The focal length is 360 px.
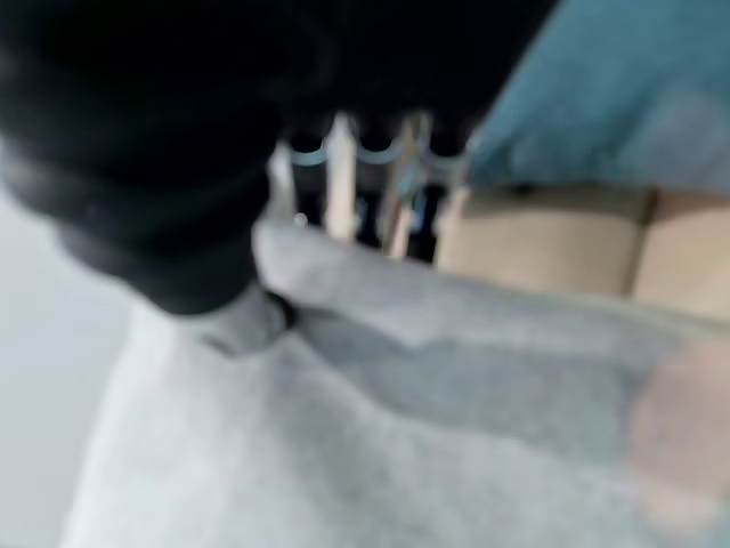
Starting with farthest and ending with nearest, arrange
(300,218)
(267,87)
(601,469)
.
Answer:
(300,218) > (601,469) > (267,87)

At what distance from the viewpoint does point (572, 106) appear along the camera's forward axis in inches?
12.62

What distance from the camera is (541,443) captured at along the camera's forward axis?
0.092 metres

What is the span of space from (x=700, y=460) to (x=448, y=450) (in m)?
0.063

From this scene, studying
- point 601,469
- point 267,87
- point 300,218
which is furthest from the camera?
point 300,218

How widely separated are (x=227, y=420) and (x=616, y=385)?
10.8 centimetres

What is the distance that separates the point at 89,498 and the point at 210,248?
0.291 feet

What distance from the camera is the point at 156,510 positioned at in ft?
0.328

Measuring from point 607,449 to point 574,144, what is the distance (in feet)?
1.126

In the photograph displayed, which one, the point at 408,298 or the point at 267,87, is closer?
the point at 267,87

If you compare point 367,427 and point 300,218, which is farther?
point 300,218

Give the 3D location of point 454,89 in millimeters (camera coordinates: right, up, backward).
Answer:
(20, 38, -68)

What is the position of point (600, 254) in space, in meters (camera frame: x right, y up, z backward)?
(0.305, 0.045, -0.436)

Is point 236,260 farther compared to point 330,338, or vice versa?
point 330,338

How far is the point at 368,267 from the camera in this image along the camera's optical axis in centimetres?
11.6

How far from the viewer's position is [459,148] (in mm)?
100

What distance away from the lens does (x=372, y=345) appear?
0.105m

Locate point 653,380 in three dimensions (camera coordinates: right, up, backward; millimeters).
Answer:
(86, -25, -101)

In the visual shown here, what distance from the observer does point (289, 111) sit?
0.062 meters

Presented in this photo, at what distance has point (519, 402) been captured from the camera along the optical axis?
0.092m

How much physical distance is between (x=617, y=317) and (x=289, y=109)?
0.112 m

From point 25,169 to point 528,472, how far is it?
122 mm

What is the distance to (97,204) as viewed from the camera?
0.056 metres
